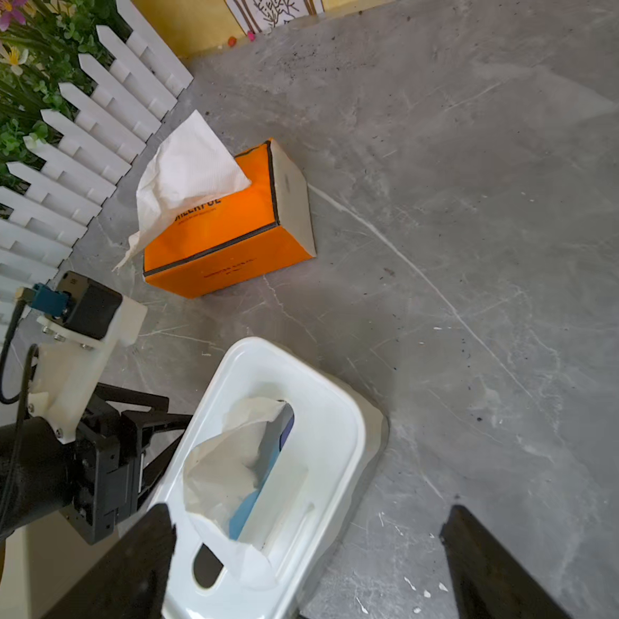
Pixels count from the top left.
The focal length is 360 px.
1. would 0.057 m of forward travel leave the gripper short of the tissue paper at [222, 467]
Yes
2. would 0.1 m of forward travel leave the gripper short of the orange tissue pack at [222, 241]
Yes
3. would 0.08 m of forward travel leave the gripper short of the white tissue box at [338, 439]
Yes
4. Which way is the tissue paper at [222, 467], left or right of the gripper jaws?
Left for the tissue paper at [222, 467].
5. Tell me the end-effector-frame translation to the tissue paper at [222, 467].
The fingertips will meet the tissue paper at [222, 467] after a gripper-frame move of 52 mm left, 94 mm down and 102 mm forward.
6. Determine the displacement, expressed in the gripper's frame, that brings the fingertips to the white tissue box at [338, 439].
Shift 23 mm right, 84 mm down and 115 mm forward.
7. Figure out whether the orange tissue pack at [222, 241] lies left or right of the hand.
Easy: left.
